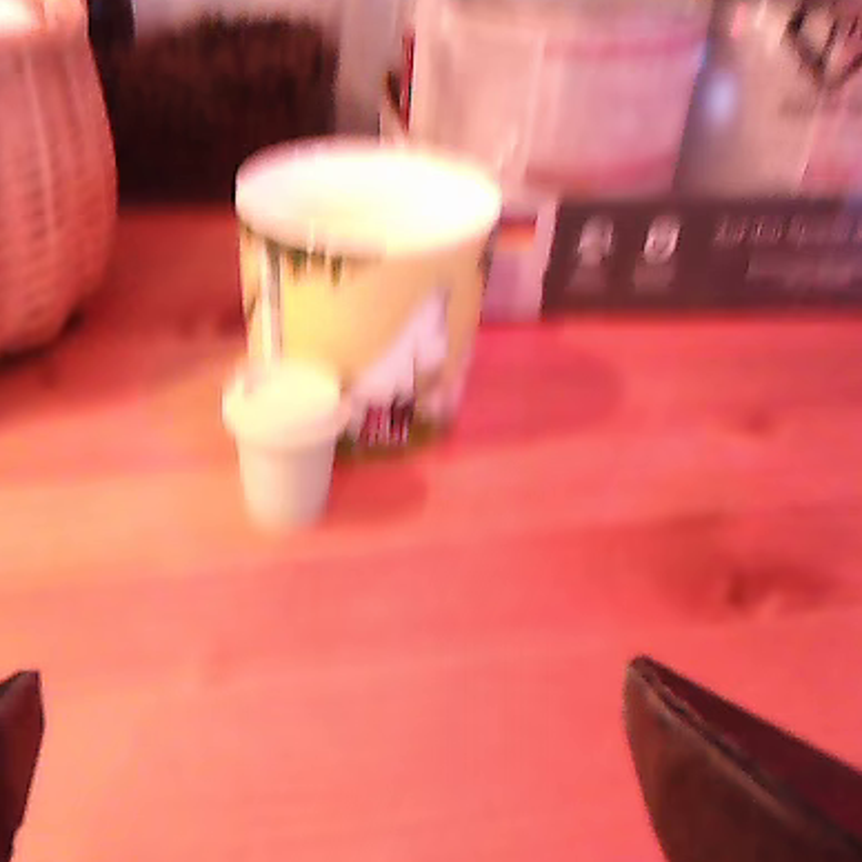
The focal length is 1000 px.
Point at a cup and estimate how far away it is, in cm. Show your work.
Position in the image: (361, 296)
Edges: (242, 270), (478, 316)
Span in pixels = √((478 − 242)² + (316 − 270)²) = 240 px
Physical span ≈ 7.3 cm
Distance = focal length × physical span ÷ span in pixels = 1000 × 7.3 ÷ 240 = 30.4 cm
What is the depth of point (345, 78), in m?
0.575
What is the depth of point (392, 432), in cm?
32.0
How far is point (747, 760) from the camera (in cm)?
9.8
